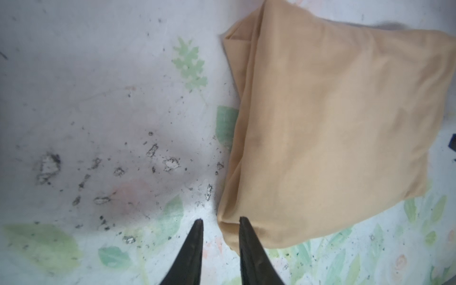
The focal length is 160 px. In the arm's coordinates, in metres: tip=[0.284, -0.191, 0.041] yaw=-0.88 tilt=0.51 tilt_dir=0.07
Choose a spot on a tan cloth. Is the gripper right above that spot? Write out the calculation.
Tan cloth: at (342, 89)
Going straight down, the gripper lands at: (221, 230)
Offset right in the picture: about 0.085 m
Offset up in the picture: about 0.080 m
Picture right, in the arm's axes = (cos(yaw), sin(yaw)) = (cos(-0.88), sin(-0.88)) = (0.637, -0.771)
Picture up, in the arm's axes = (-sin(yaw), cos(yaw)) = (0.771, 0.637)
Move = offset right * picture right + offset up * picture up = 0.085 * (0.637, -0.771) + 0.080 * (0.771, 0.637) = (0.116, -0.015) m
Goal = tip + move = (0.284, -0.191) + (0.116, -0.015) = (0.400, -0.206) m
Distance to move = sqrt(0.116^2 + (-0.015)^2) = 0.117 m
Lined up (within 0.02 m)? 0.117 >= 0.02, so no
